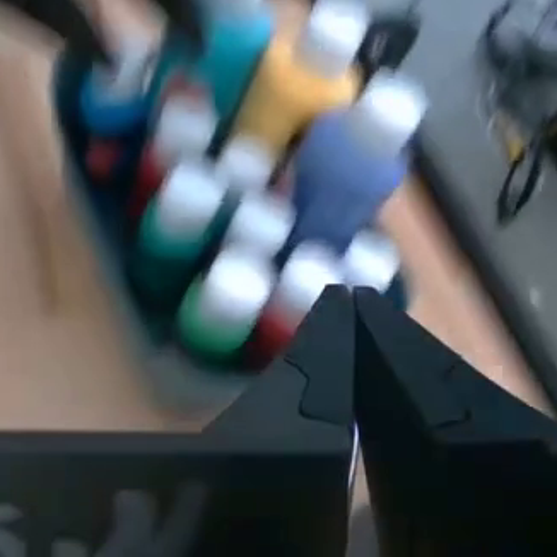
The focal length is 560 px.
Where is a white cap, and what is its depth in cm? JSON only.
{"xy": [332, 36], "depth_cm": 24.6}
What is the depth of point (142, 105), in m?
0.28
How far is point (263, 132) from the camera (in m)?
0.28
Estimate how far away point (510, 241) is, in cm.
195.1
